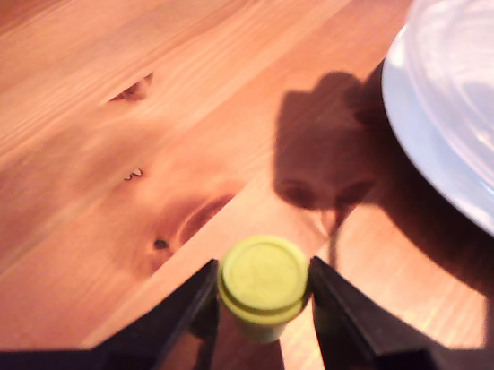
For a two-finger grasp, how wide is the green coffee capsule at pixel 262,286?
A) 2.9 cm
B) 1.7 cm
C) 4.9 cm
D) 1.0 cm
A
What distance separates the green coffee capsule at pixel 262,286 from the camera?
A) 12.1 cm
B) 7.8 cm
A
